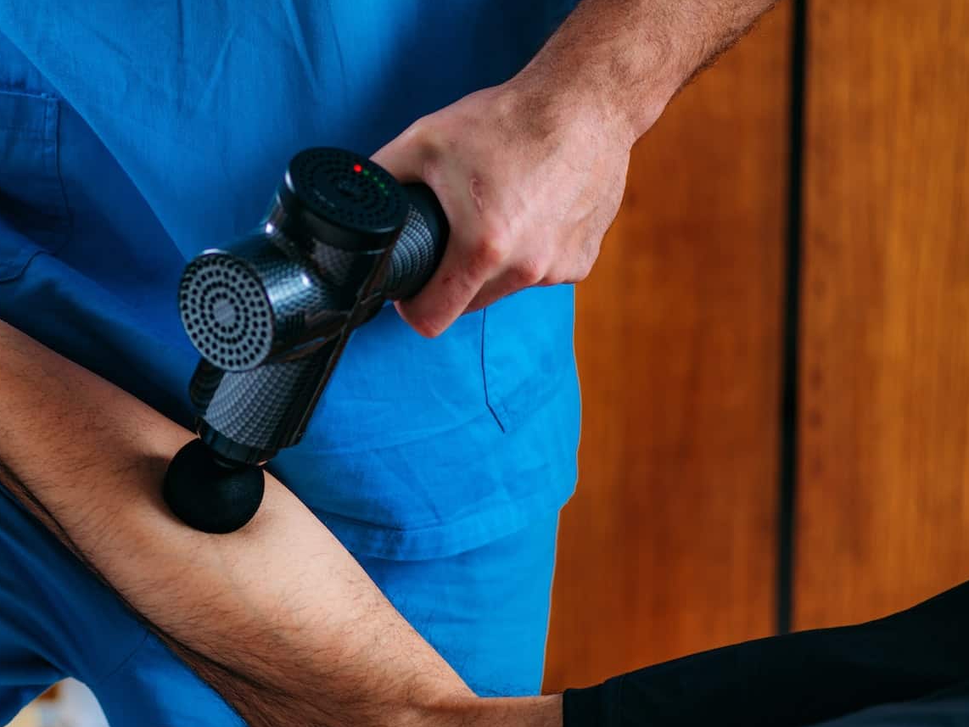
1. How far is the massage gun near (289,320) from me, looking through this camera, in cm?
88.2 centimetres.
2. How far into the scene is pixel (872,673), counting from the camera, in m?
0.894 metres.
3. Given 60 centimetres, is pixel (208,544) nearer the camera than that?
Nope.
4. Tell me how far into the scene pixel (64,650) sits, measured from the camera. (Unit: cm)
114.4 centimetres.
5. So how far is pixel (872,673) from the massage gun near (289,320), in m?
0.328 metres.
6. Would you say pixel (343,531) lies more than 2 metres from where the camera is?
Nope.
